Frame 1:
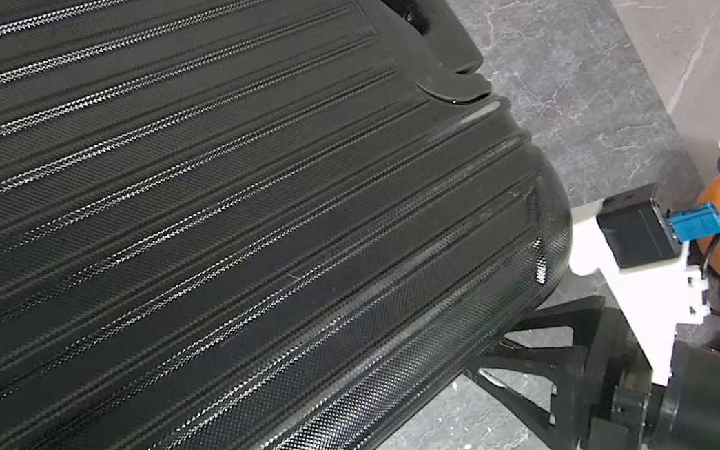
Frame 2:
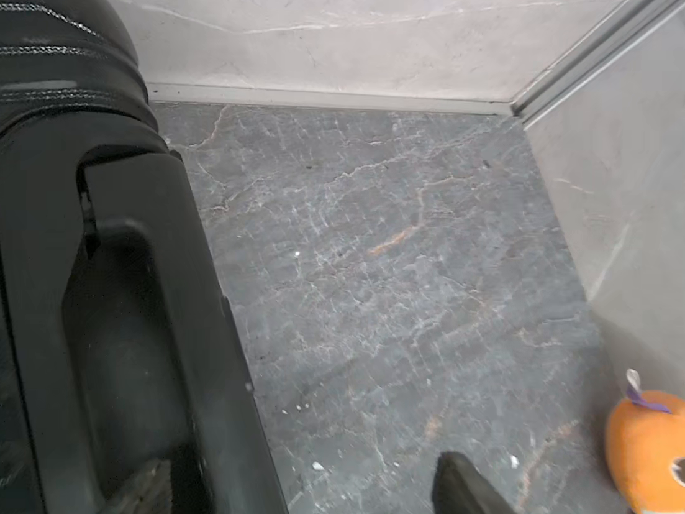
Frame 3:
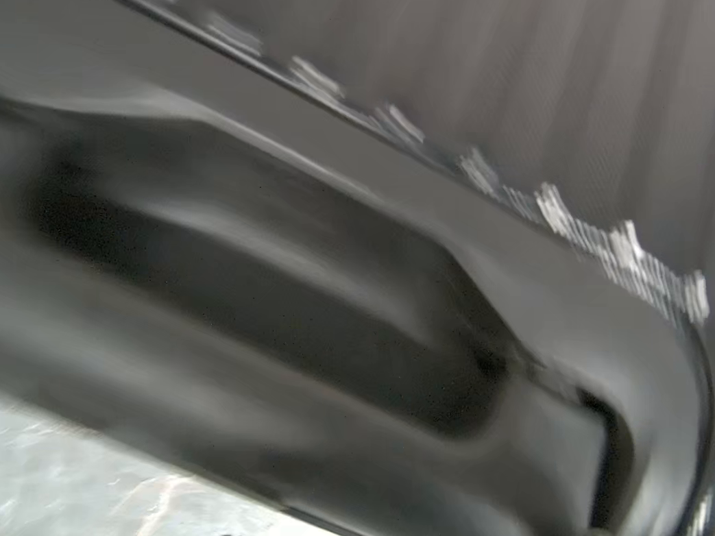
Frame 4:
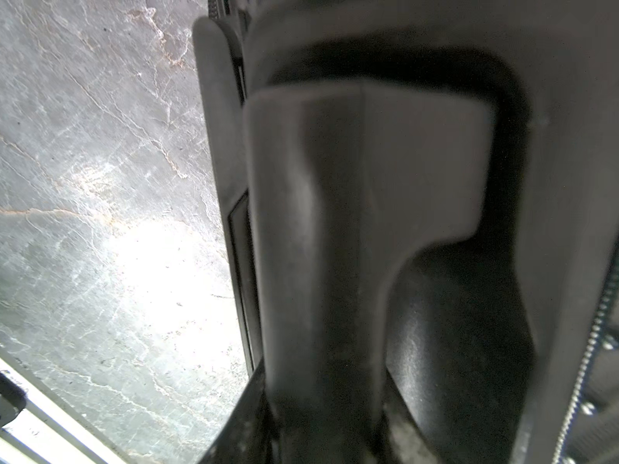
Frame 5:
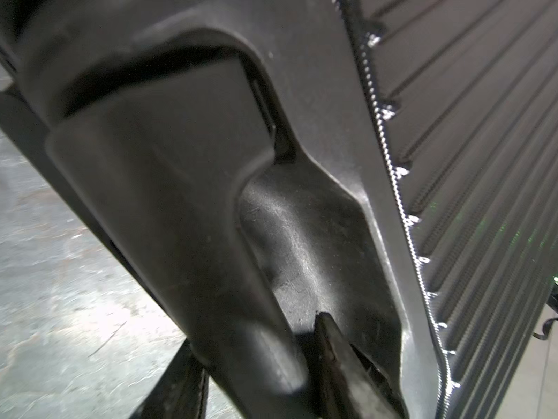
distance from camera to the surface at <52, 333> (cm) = 19.3
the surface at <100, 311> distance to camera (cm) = 21.3
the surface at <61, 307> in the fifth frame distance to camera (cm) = 19.5
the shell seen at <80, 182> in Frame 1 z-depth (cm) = 14.9
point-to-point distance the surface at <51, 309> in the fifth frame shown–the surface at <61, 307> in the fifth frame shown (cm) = 0.7
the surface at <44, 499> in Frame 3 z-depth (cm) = 26.2
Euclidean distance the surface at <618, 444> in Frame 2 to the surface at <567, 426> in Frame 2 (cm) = 4.9
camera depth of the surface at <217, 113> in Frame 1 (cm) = 18.6
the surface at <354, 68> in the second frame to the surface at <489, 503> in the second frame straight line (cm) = 46.6
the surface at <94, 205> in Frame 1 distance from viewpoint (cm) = 14.9
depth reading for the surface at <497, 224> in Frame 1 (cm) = 23.1
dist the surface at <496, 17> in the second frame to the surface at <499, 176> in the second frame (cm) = 17.8
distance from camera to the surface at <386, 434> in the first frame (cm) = 17.8
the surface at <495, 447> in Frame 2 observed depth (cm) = 43.1
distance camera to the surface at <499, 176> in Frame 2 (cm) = 56.7
